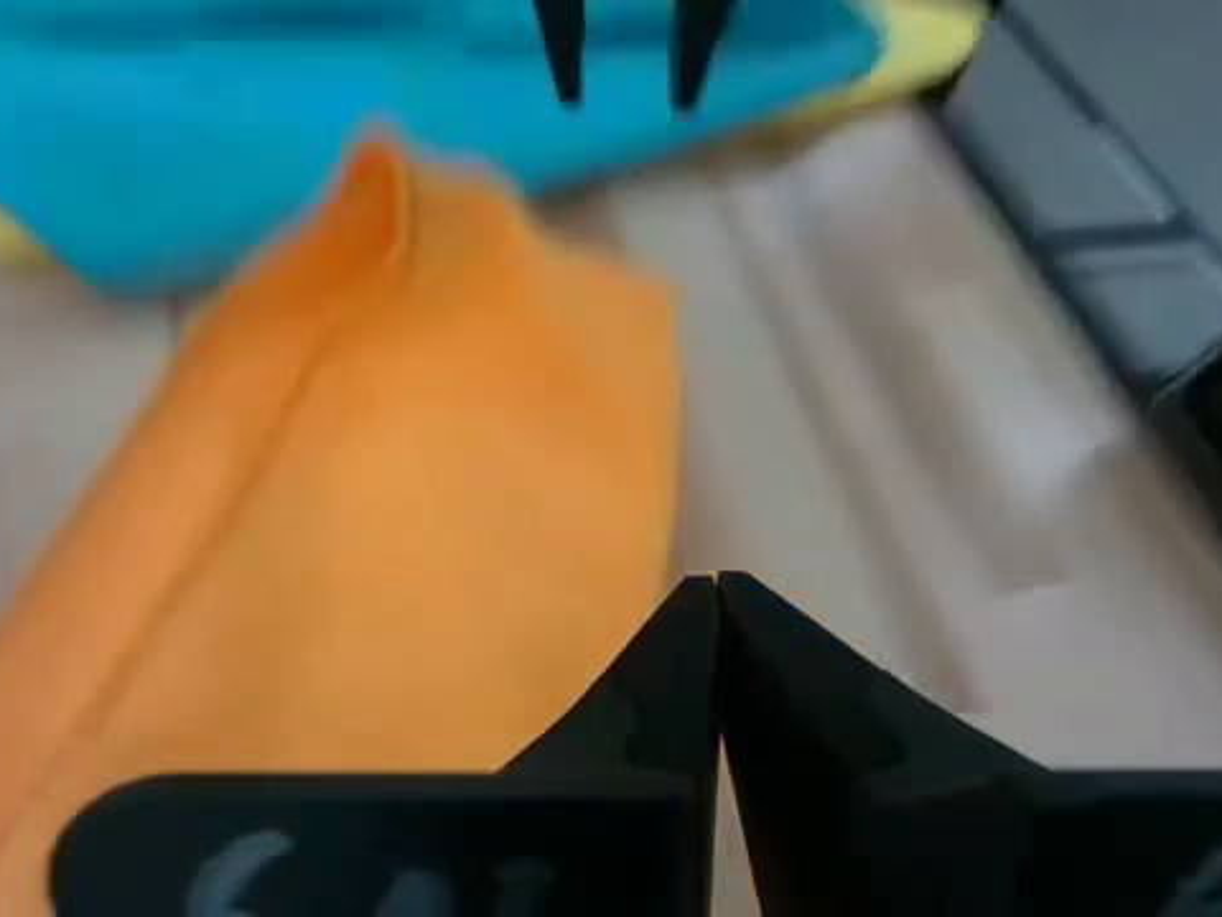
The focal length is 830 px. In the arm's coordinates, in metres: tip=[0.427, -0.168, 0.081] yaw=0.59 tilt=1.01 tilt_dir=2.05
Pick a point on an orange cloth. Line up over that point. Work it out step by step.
Orange cloth: pixel (339, 589)
Where the gripper would land: (618, 792)
Offset right in the image ≈ -0.062 m
Offset up in the image ≈ 0.035 m
Image right, in the arm's axes = (cos(yaw), sin(yaw)) = (cos(0.59), sin(0.59)) = (0.831, 0.556)
Image up, in the arm's axes = (-sin(yaw), cos(yaw)) = (-0.556, 0.831)
Move = offset right * image right + offset up * image up = -0.062 * (0.831, 0.556) + 0.035 * (-0.556, 0.831) = (-0.071, -0.005) m
New position = tip + move = (0.427, -0.168) + (-0.071, -0.005) = (0.356, -0.173) m
Length of the move = sqrt((-0.071)^2 + (-0.005)^2) = 0.071 m
Lined up to begin with (within 0.02 m)? 0.071 >= 0.02, so no
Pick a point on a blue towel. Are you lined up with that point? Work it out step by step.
Blue towel: pixel (148, 126)
Where the gripper would land: (618, 792)
Offset right in the image ≈ -0.140 m
Offset up in the image ≈ 0.165 m
Image right, in the arm's axes = (cos(yaw), sin(yaw)) = (cos(0.59), sin(0.59)) = (0.831, 0.556)
Image up, in the arm's axes = (-sin(yaw), cos(yaw)) = (-0.556, 0.831)
Move = offset right * image right + offset up * image up = -0.140 * (0.831, 0.556) + 0.165 * (-0.556, 0.831) = (-0.208, 0.059) m
New position = tip + move = (0.427, -0.168) + (-0.208, 0.059) = (0.219, -0.109) m
Length of the move = sqrt((-0.208)^2 + 0.059^2) = 0.216 m
Lined up (within 0.02 m)? 0.216 >= 0.02, so no
